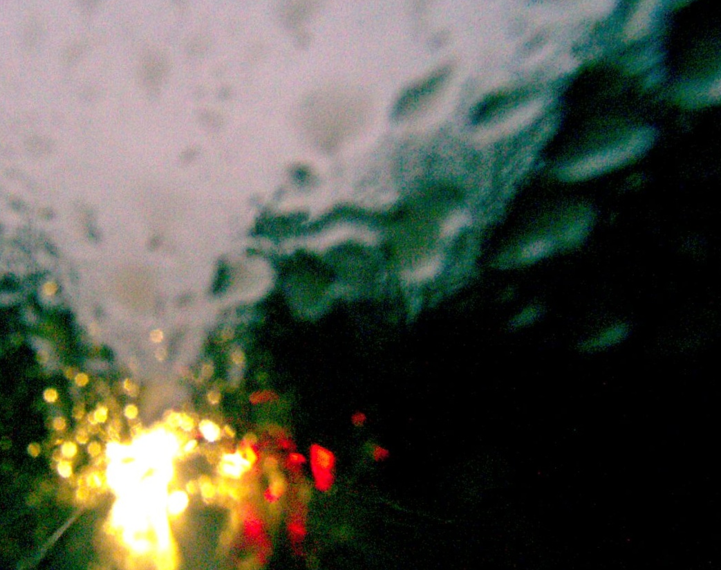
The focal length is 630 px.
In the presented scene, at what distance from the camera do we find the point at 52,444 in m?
49.7

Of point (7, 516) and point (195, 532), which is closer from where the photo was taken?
point (195, 532)

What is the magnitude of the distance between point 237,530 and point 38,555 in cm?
373

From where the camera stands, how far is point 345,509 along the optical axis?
13.6 metres

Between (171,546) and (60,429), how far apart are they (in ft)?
193

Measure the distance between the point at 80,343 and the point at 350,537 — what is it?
42188mm

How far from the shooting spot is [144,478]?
29787mm

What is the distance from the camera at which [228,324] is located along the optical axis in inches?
2825

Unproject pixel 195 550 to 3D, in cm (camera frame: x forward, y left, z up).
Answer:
(843, 218, -372)

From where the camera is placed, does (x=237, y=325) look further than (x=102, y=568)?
Yes

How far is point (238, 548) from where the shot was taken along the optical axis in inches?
334

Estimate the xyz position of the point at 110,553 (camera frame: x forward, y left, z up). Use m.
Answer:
(7.88, 3.30, -3.65)

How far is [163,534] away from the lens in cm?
958

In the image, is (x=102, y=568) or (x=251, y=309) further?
(x=251, y=309)

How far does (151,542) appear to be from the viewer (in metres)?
8.83

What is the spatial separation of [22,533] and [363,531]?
616cm

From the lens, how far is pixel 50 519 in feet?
38.2

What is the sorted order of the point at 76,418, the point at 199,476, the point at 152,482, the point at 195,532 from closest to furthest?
the point at 195,532 → the point at 199,476 → the point at 152,482 → the point at 76,418

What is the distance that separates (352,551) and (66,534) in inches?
193

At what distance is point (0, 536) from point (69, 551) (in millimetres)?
2944

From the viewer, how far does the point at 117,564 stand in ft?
23.5

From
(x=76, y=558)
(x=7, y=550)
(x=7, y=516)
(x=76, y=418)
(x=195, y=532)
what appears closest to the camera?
(x=76, y=558)

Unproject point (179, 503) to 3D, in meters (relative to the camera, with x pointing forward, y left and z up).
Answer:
(14.23, 4.06, -5.09)
